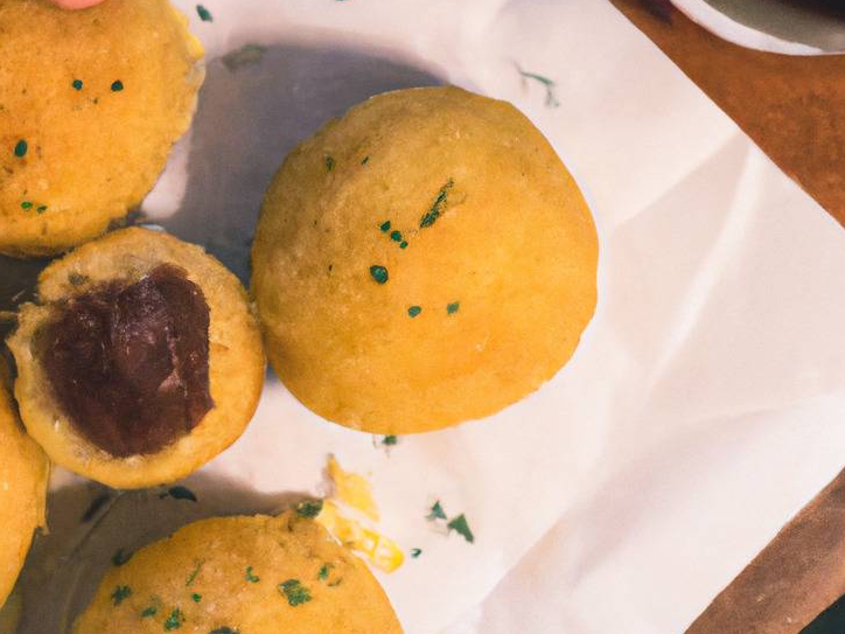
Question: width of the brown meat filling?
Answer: About 2.2 cm.

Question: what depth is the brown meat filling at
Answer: About 16.3 cm.

